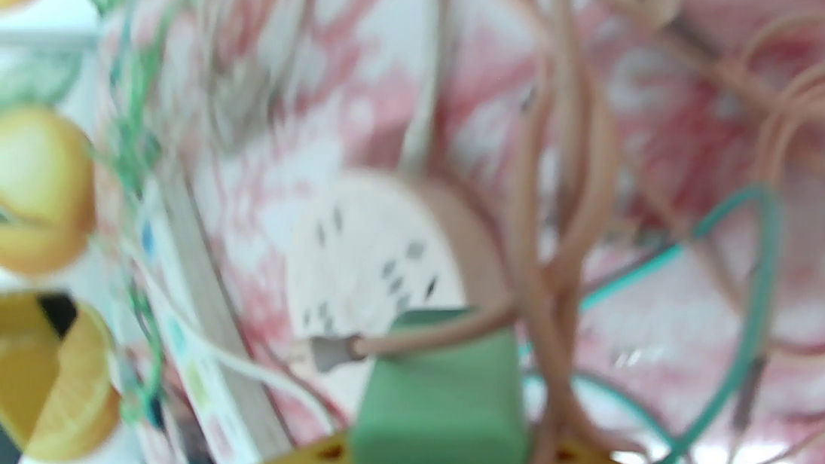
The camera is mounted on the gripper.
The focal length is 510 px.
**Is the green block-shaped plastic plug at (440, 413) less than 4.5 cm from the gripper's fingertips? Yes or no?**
yes

